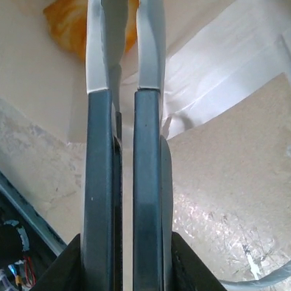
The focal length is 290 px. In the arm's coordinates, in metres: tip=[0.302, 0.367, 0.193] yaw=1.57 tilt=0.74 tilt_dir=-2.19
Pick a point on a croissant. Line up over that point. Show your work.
Croissant: pixel (65, 14)
Spot straight below the gripper: (259, 172)
Offset right in the image ≈ -0.122 m
Offset up in the image ≈ 0.128 m
Image right, in the arm's axes = (cos(yaw), sin(yaw)) = (cos(1.57), sin(1.57)) = (0.001, 1.000)
Image up, in the arm's axes = (-sin(yaw), cos(yaw)) = (-1.000, 0.001)
Move = offset right × image right + offset up × image up = -0.122 × (0.001, 1.000) + 0.128 × (-1.000, 0.001) = (-0.128, -0.122) m
Target = tip + move = (0.302, 0.367) + (-0.128, -0.122) = (0.174, 0.245) m
Distance to move = √((-0.128)² + (-0.122)²) = 0.177 m
Lined up to begin with (within 0.02 m)? 0.177 ≥ 0.02, so no
